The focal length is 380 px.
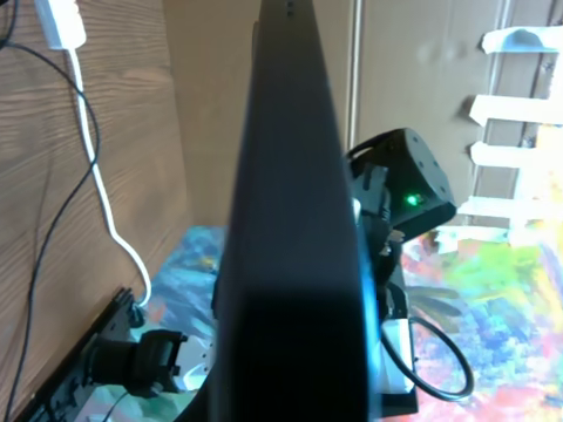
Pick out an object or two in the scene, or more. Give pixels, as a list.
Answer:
- phone [292,235]

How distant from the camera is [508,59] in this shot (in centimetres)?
86.2

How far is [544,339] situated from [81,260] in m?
1.26

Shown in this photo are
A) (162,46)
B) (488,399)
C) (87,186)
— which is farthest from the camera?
(488,399)

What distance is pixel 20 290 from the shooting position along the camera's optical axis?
45.2 centimetres

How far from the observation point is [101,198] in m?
0.62

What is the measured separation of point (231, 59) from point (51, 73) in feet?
1.56

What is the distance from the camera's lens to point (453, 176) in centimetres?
97.1

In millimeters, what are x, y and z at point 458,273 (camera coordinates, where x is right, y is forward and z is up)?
(490, 1079, -175)

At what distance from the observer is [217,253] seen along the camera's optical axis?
1130 mm

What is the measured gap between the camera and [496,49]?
0.85m

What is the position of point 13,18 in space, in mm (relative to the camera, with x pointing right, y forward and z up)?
(-319, 435, 230)

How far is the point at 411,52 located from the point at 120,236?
2.415ft

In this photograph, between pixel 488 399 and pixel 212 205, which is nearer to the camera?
pixel 212 205

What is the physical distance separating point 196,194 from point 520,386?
116.9 cm

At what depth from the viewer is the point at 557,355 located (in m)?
1.17

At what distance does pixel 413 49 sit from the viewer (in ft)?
2.85

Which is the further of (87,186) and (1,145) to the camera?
(87,186)
